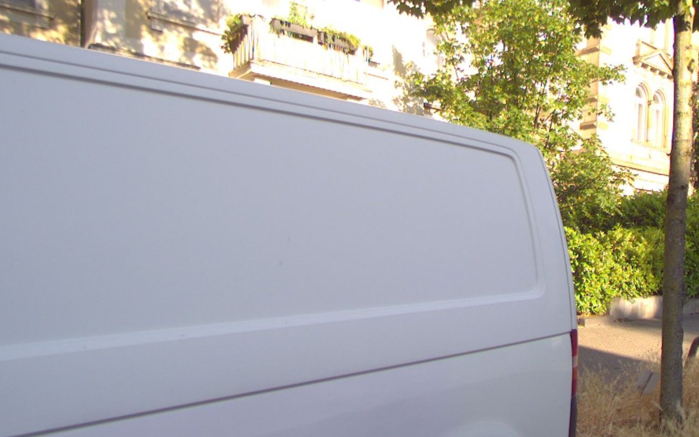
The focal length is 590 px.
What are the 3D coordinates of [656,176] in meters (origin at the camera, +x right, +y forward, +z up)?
(12.32, 22.30, 1.65)

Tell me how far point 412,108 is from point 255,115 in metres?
0.60

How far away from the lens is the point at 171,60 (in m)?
1.65

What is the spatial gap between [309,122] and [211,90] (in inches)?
11.4

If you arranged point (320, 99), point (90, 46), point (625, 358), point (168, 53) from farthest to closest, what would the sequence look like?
point (625, 358), point (320, 99), point (90, 46), point (168, 53)

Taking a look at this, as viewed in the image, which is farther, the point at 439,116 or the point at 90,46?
the point at 439,116

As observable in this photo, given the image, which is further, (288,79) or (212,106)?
(288,79)

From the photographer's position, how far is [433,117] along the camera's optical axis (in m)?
1.98

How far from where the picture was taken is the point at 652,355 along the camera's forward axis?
7512 mm

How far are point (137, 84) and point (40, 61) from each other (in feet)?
0.70

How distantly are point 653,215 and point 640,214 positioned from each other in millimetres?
430

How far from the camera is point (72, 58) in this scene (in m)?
1.50

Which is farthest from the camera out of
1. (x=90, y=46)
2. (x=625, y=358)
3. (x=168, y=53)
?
(x=625, y=358)

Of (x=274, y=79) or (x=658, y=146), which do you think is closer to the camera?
(x=274, y=79)

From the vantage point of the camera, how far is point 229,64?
1.57 metres

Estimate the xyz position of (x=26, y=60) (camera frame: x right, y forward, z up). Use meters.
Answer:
(-0.69, 1.40, 0.32)

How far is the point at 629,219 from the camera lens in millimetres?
13272

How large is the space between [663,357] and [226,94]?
24.9ft

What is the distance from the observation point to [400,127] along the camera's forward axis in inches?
76.3

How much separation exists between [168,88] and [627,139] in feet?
74.5

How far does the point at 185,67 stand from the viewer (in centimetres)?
166

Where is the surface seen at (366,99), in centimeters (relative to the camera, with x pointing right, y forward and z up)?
(6, 186, 35)

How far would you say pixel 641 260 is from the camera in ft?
36.4
